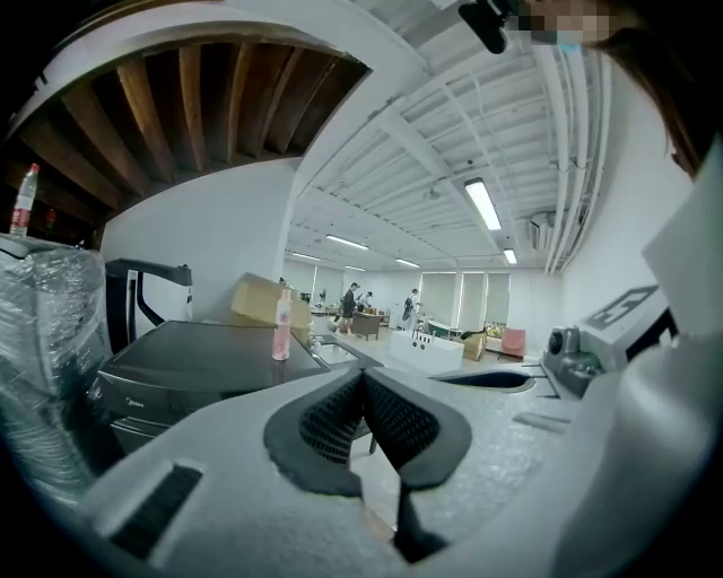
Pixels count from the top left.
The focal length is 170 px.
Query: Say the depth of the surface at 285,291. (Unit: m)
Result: about 0.49 m
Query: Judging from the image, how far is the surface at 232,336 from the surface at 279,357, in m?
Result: about 0.27 m
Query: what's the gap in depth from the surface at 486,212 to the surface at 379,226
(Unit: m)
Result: about 1.76 m
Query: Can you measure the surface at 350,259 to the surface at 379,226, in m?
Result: about 2.05 m
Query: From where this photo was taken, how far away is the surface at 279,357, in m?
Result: about 0.45 m
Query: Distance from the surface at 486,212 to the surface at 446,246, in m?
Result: about 2.46 m
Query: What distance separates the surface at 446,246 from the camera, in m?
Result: about 4.12 m
